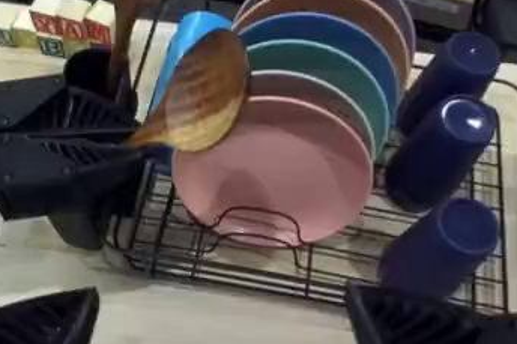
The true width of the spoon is 7 cm.
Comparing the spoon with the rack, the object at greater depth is the rack.
